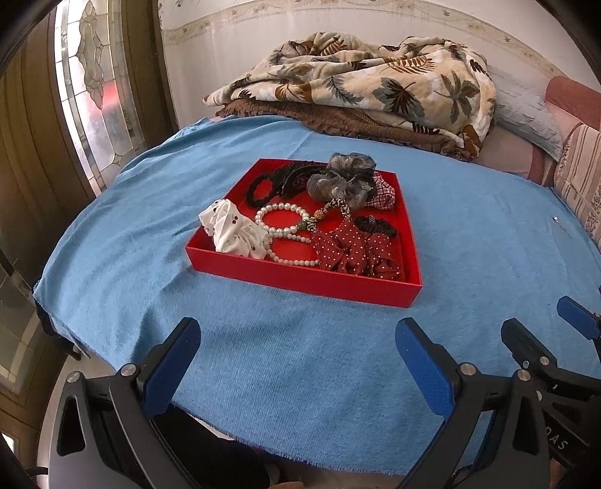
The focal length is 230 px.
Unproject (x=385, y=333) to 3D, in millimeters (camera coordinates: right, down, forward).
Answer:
(79, 73, 190)

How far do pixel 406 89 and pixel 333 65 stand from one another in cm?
22.7

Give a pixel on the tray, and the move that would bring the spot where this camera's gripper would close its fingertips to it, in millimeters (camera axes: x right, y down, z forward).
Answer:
(301, 280), offset (2, -8, 82)

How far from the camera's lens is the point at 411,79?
0.429 meters

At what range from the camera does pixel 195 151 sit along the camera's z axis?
0.529 meters

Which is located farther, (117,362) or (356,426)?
(117,362)

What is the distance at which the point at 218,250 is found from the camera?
21.3 cm

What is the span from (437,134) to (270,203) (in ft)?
1.757

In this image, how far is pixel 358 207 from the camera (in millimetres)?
281

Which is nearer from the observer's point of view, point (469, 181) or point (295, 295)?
point (295, 295)

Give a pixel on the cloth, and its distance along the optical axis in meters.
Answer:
(263, 357), 0.180 meters

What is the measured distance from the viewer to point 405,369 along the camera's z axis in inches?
6.47

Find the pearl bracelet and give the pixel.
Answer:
(286, 226)

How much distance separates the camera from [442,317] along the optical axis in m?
0.196

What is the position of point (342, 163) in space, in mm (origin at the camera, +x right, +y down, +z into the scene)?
(63, -126, 308)

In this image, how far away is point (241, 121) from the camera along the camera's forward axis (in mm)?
600

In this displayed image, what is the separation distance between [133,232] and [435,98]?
0.737m

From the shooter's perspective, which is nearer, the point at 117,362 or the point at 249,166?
the point at 117,362

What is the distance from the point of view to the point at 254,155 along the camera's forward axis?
0.479m

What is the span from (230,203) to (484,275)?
324mm
